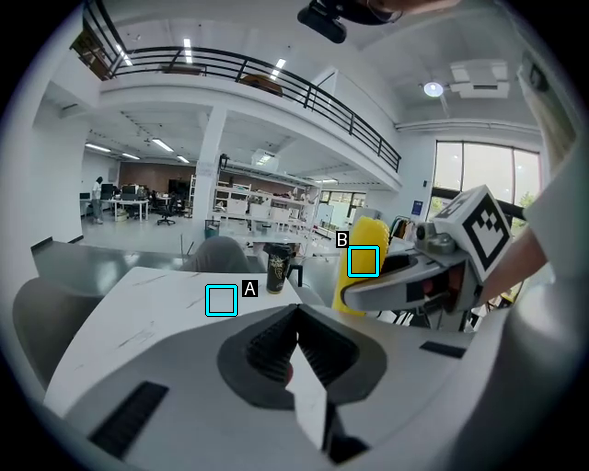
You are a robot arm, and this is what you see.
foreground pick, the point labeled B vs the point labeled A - The point labeled B
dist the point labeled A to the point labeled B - 46 cm
